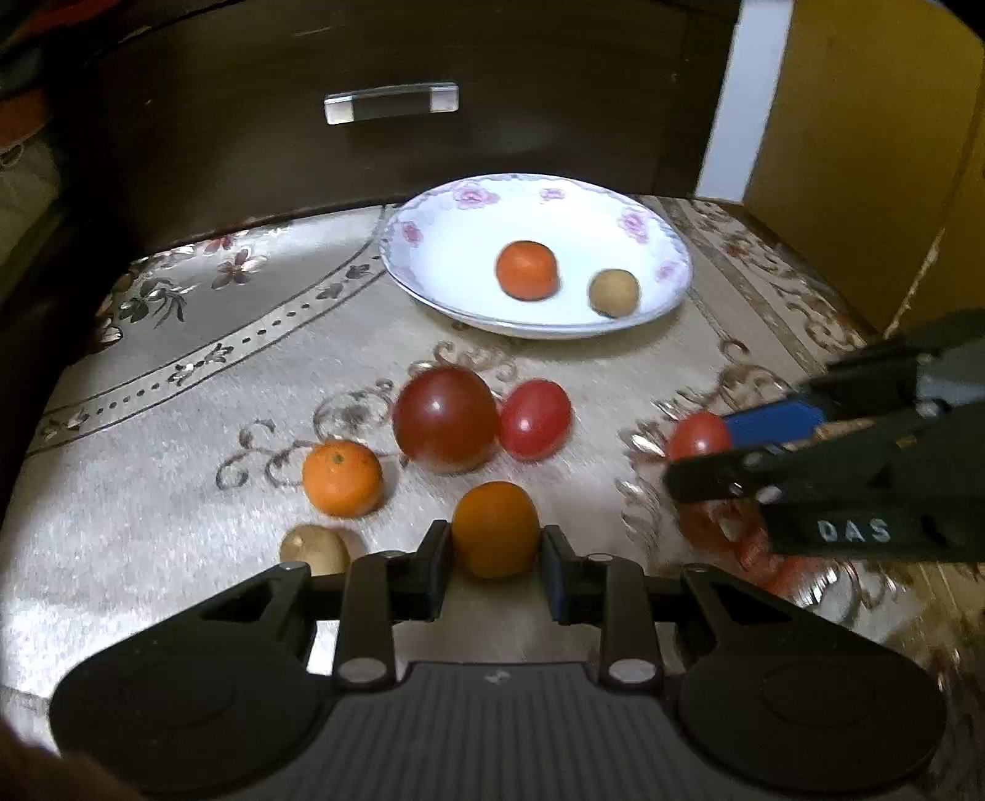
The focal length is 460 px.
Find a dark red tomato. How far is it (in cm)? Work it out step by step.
Position in the image: (535, 415)
Opposite edges: (534, 461), (538, 379)
Size in the image = √((538 − 534)² + (461 − 379)²) = 82 px
Real size ≈ 3.4 cm
Distance from the camera = focal length × real size / size in the image = 460 × 3.4 / 82 = 19.1 cm
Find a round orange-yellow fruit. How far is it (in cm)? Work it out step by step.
Position in the image: (494, 521)
Opposite edges: (495, 482), (495, 578)
Size in the image = 578 − 482 = 96 px
Real size ≈ 3.1 cm
Distance from the camera = focal length × real size / size in the image = 460 × 3.1 / 96 = 14.9 cm
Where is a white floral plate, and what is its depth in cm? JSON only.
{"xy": [442, 243], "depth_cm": 27.8}
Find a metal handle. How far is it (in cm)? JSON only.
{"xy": [408, 98], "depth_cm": 24.5}
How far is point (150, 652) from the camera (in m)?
0.052
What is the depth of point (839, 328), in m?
0.267
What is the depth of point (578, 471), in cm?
19.1
